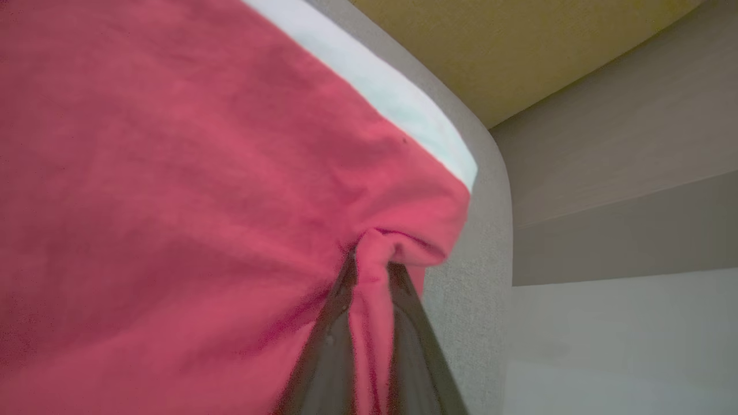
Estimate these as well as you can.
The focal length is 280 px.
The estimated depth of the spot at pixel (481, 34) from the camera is 0.314 m.
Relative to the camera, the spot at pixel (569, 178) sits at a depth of 0.341 m.
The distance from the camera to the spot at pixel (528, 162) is 0.396 m.
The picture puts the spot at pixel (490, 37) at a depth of 0.315 m.
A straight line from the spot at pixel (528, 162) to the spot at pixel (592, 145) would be 0.079 m long.
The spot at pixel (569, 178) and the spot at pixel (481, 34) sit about 0.199 m from each other.
